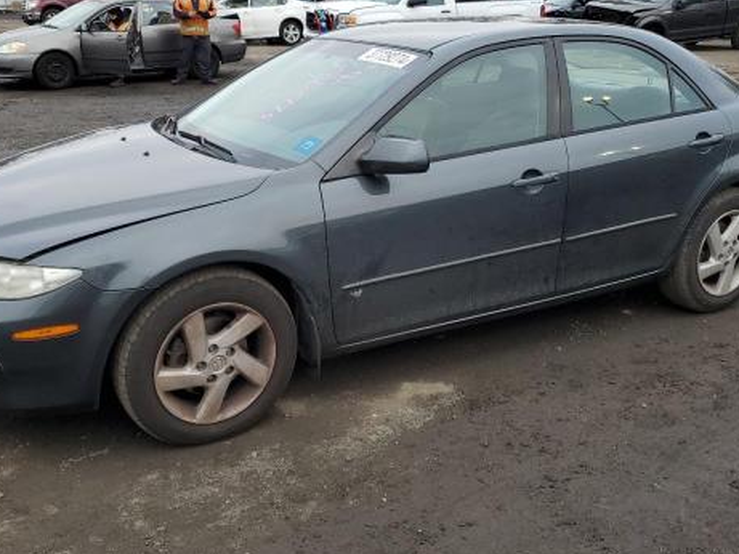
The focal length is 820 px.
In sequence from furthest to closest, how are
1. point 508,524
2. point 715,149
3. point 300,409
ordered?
point 715,149
point 300,409
point 508,524

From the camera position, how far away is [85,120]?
1052 centimetres

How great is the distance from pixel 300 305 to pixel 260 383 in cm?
35

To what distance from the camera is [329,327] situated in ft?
11.0

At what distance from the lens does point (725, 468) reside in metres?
3.15

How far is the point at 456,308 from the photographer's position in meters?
3.66

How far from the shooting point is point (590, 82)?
396cm

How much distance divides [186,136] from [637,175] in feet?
7.19

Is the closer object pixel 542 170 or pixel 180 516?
pixel 180 516

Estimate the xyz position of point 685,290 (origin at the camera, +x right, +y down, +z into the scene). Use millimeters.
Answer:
(1692, 71, 4410)

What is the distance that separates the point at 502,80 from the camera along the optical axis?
3769 mm

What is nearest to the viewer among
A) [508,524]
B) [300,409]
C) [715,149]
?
[508,524]

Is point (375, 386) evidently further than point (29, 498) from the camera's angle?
Yes

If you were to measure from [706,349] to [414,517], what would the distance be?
208 centimetres

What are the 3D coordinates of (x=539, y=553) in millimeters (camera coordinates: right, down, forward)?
(545, 886, 2675)

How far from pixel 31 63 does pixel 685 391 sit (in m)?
12.0

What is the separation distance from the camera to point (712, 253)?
4449 millimetres

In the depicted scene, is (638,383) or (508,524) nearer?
(508,524)

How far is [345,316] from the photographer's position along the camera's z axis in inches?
133

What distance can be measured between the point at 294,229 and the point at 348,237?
24 cm

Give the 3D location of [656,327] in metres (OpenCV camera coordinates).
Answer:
(1.53, 0.27, 4.39)

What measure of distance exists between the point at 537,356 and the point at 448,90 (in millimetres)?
1374

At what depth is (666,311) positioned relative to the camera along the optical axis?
459cm
